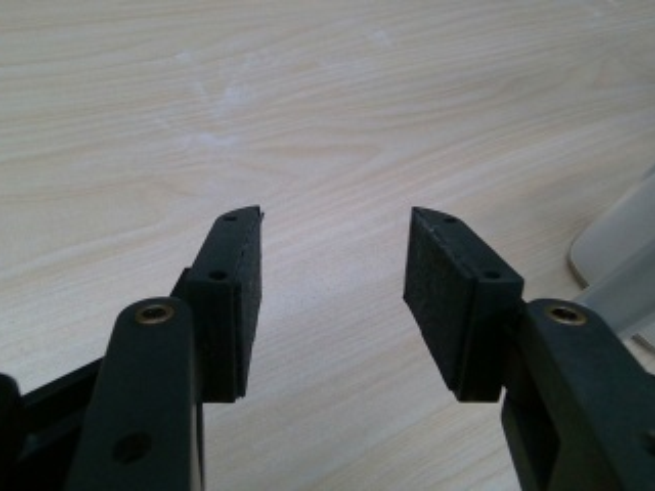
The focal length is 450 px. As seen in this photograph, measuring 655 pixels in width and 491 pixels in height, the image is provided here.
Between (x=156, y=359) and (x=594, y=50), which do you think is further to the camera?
(x=594, y=50)

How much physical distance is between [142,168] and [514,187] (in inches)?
7.95

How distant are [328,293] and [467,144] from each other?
0.143 metres

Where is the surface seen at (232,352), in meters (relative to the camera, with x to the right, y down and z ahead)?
(-0.018, 0.020, 0.081)

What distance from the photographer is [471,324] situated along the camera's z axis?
0.272 feet

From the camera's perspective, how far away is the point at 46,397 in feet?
0.208

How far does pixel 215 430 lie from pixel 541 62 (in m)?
0.354

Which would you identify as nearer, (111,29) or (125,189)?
(125,189)

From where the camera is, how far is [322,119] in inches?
10.29

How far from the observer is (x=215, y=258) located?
3.34 inches

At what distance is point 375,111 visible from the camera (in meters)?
0.275

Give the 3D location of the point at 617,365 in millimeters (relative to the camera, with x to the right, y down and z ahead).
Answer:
(41, 17, 64)

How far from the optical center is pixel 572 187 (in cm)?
26.8

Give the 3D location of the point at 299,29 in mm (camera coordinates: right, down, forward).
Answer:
(-20, -155, 317)

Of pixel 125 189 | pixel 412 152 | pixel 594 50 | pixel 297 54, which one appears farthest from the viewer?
pixel 594 50

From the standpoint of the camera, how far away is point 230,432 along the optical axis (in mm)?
152

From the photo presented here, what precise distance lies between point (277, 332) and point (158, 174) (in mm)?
100

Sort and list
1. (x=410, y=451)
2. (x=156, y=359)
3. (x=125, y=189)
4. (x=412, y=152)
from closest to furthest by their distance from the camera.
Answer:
(x=156, y=359) → (x=410, y=451) → (x=125, y=189) → (x=412, y=152)

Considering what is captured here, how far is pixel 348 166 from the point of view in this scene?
0.241m

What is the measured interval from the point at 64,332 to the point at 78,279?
2.3 centimetres

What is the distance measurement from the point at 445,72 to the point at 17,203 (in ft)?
0.901

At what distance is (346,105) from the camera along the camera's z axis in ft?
0.898
